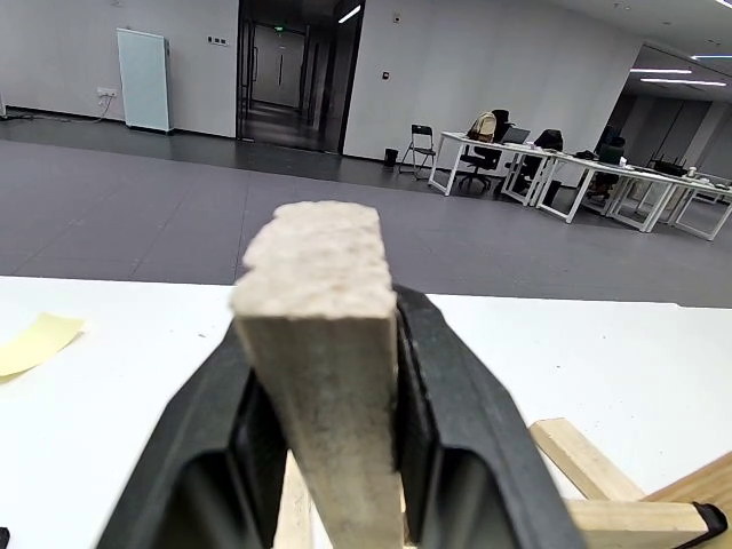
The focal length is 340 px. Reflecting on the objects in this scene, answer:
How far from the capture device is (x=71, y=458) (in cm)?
22.9

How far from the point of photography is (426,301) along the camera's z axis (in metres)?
0.072

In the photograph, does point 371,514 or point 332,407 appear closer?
point 332,407

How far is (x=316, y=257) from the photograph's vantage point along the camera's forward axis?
0.063 metres

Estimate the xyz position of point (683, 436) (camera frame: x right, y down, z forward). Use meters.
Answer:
(0.329, 0.153, 0.350)

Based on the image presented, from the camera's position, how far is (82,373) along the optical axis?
11.33 inches

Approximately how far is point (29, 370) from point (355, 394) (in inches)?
13.81

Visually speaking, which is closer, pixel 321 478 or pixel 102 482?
pixel 321 478

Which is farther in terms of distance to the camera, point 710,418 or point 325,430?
point 710,418

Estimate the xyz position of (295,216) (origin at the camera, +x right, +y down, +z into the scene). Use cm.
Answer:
(-1.4, -1.5, 7.6)

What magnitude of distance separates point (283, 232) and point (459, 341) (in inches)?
1.59

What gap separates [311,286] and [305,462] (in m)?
0.041

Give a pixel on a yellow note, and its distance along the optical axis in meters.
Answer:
[34,344], 0.301 meters

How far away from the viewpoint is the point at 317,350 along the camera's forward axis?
0.056 meters

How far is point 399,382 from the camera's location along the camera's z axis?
2.52 inches

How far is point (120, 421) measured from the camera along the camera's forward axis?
0.259 meters

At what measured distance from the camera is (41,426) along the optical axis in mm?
243

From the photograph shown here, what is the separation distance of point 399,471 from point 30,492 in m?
0.262
